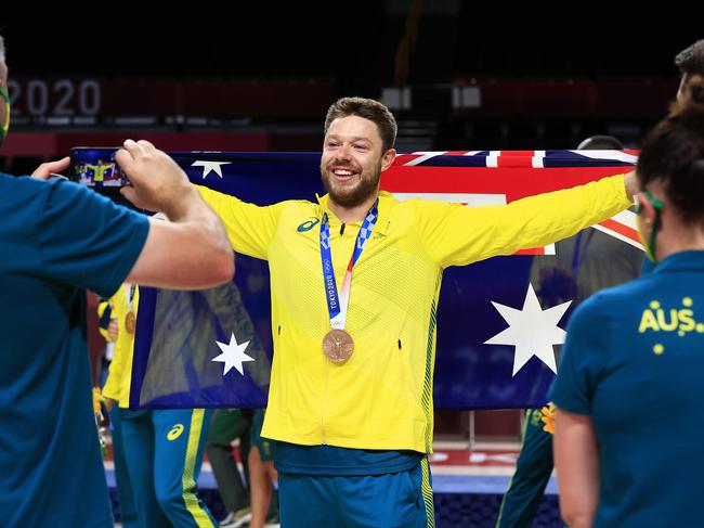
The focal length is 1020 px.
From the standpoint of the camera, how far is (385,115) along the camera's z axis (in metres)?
3.54

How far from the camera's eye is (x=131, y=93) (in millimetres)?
15156

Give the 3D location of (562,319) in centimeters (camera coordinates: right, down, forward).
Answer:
(87, 23, 423)

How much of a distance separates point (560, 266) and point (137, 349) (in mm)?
1776

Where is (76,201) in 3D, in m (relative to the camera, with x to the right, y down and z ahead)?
(-0.48, -0.11, 1.78)

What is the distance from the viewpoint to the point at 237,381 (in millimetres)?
4125

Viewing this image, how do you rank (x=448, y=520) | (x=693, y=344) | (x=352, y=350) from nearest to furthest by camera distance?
1. (x=693, y=344)
2. (x=352, y=350)
3. (x=448, y=520)

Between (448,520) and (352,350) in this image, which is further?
(448,520)

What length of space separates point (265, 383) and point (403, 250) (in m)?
1.07

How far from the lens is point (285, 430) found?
127 inches

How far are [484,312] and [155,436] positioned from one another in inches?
67.3

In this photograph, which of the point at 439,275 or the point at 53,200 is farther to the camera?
the point at 439,275

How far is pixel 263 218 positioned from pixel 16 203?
1.78 metres

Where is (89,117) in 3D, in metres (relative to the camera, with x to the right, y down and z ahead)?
(-3.81, -2.12, 14.84)

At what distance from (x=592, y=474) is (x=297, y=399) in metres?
1.48

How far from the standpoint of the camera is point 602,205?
11.2 ft

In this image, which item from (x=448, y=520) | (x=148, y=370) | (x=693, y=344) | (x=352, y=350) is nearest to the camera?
(x=693, y=344)

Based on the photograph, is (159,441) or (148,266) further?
(159,441)

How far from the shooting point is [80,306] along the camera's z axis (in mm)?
2010

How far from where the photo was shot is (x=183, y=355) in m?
4.15

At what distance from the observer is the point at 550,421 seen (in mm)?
4383

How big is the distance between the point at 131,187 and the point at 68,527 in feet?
2.63

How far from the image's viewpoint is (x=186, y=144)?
14.0 meters
